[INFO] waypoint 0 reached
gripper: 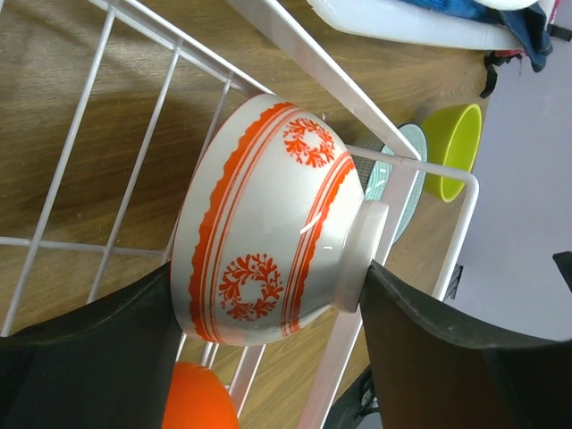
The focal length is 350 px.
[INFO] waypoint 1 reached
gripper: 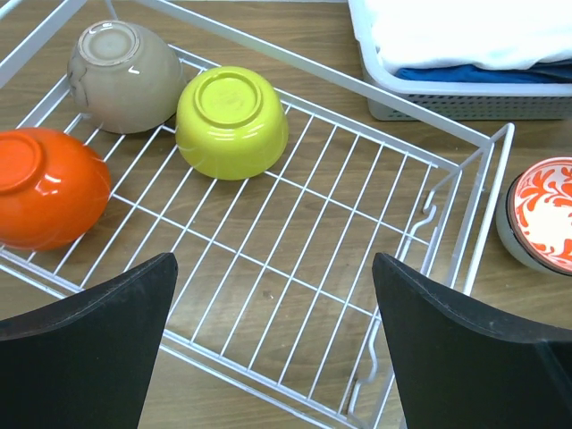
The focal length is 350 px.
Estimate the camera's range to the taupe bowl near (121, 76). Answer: Around 30.7 cm.
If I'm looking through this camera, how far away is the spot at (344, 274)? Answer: Around 36.2 cm.
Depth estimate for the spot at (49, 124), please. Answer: Around 38.9 cm.
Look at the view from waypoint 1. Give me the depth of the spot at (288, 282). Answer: Around 35.1 cm.
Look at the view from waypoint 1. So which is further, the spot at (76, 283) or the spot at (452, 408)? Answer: The spot at (76, 283).
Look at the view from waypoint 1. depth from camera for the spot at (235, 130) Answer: Around 30.2 cm.
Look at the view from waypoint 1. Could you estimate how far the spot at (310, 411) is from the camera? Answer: Around 31.6 cm.
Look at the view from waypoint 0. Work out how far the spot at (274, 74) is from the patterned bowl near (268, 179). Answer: Around 15.3 cm.
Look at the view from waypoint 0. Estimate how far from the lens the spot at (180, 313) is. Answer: Around 11.4 cm.
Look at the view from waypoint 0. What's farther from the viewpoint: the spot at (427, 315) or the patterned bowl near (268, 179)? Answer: The patterned bowl near (268, 179).
